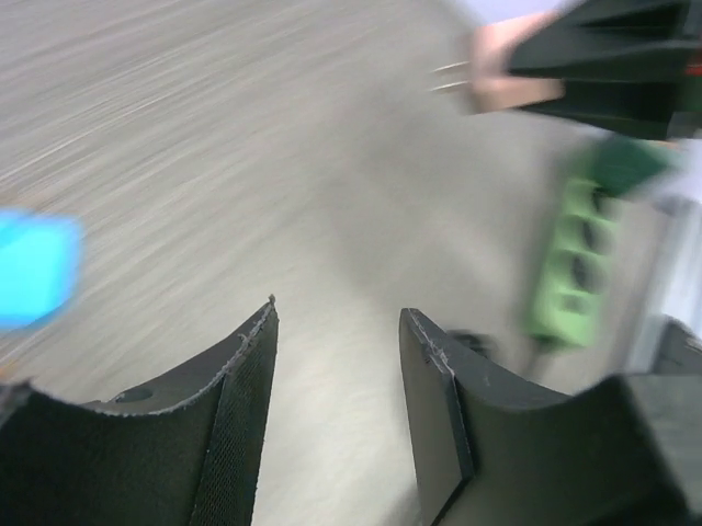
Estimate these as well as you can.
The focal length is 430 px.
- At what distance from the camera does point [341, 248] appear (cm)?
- 31.0 centimeters
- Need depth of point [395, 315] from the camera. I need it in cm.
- 30.6 centimeters
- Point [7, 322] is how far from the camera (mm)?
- 208 millimeters
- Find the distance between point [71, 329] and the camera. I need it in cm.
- 22.6 centimeters
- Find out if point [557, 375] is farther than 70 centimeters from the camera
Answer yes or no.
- no
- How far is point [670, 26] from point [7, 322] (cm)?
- 33.0 centimeters
